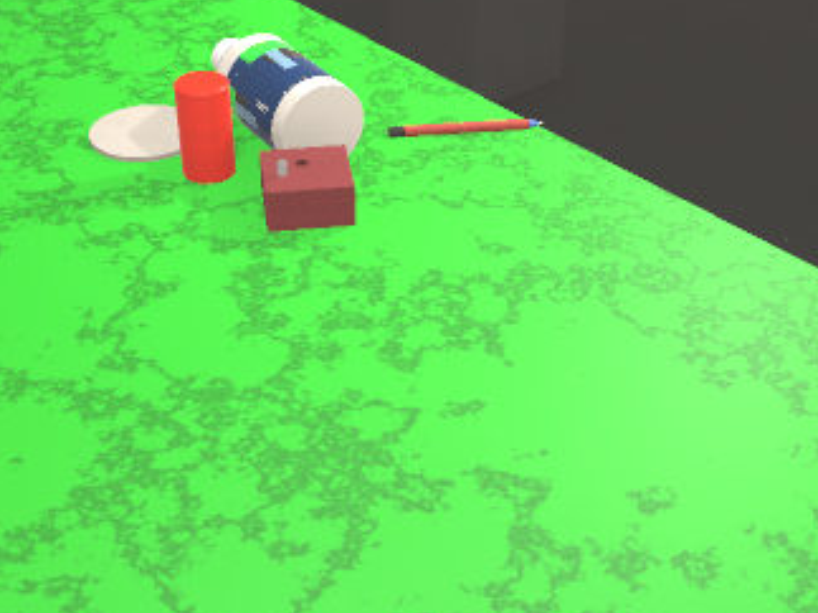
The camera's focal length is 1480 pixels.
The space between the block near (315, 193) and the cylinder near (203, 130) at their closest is 2.8 cm.
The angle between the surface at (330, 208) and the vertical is 0 deg.
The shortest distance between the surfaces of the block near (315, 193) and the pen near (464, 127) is 7.4 cm.
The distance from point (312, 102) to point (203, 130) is 8.0 cm.
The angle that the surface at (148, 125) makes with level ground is 0 deg.
